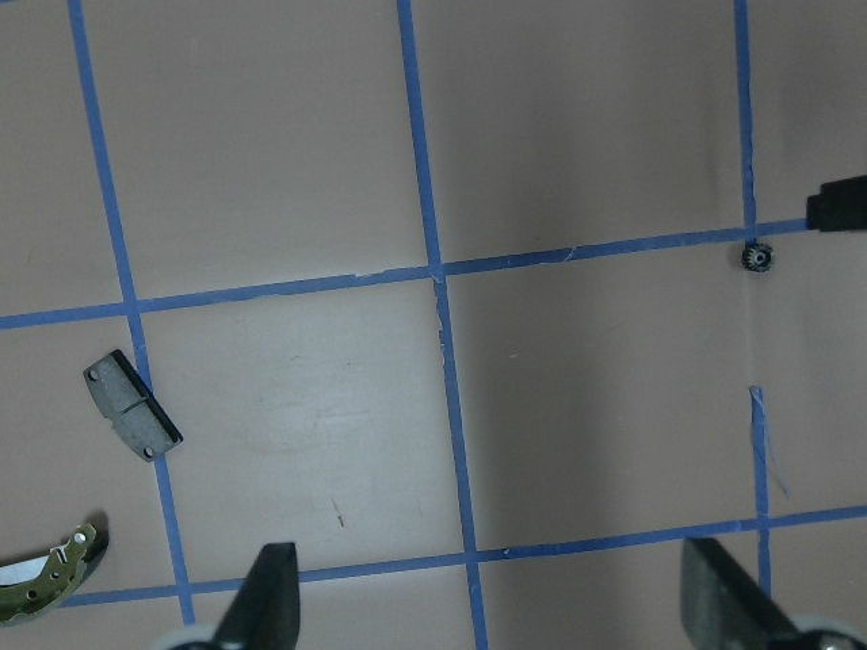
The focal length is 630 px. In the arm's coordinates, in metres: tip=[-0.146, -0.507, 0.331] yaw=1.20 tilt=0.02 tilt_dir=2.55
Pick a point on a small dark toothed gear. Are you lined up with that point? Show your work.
Small dark toothed gear: at (756, 257)
Going straight down, the gripper lands at: (454, 358)
Gap right in the picture ~ 0.232 m
Gap up in the picture ~ 0.074 m
Picture right, in the arm's axes = (cos(yaw), sin(yaw)) = (cos(1.20), sin(1.20)) = (0.362, 0.932)
Picture up, in the arm's axes = (-sin(yaw), cos(yaw)) = (-0.932, 0.362)
Move = gap right * picture right + gap up * picture up = 0.232 * (0.362, 0.932) + 0.074 * (-0.932, 0.362) = (0.015, 0.243) m
Goal = tip + move = (-0.146, -0.507) + (0.015, 0.243) = (-0.131, -0.264) m
Length of the move = sqrt(0.015**2 + 0.243**2) = 0.243 m
Lined up (within 0.02 m)? 0.243 >= 0.02, so no
